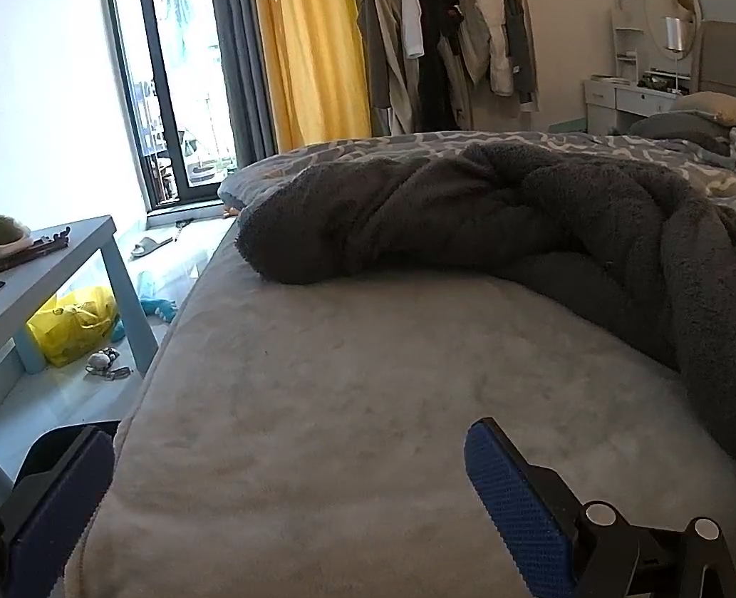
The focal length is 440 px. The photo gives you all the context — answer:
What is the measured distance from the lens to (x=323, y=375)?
389 millimetres

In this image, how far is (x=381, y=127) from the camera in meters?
1.978

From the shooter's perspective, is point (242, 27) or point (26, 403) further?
point (242, 27)

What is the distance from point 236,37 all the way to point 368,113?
734 mm

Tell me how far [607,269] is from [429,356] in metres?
0.236

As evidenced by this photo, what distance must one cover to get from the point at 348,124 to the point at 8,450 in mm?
1940

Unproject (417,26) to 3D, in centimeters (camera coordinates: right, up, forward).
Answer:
(26.0, 114.7, 160.3)

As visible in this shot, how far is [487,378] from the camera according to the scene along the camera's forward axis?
380 mm

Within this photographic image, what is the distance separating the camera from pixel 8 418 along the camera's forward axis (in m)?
0.915

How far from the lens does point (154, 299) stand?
1.421 metres

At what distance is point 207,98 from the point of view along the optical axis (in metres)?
2.179

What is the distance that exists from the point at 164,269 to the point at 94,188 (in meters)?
0.574

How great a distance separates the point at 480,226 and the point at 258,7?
1.779 metres

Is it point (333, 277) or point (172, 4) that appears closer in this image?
point (333, 277)

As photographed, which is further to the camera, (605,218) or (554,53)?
(554,53)

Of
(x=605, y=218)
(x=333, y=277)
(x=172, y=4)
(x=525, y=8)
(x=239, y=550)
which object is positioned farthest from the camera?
(x=172, y=4)

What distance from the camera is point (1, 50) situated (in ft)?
3.138

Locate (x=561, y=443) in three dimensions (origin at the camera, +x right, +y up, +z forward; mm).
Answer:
(153, -108, 302)

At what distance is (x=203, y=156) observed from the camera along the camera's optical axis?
2.364 m

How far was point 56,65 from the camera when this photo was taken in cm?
134.0

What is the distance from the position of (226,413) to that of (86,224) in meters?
0.852

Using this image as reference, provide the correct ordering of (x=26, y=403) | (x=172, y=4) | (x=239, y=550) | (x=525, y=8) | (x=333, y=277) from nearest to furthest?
(x=239, y=550) → (x=333, y=277) → (x=26, y=403) → (x=525, y=8) → (x=172, y=4)

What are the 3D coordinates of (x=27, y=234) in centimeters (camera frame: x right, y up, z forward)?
(-72.5, 14.5, 72.8)
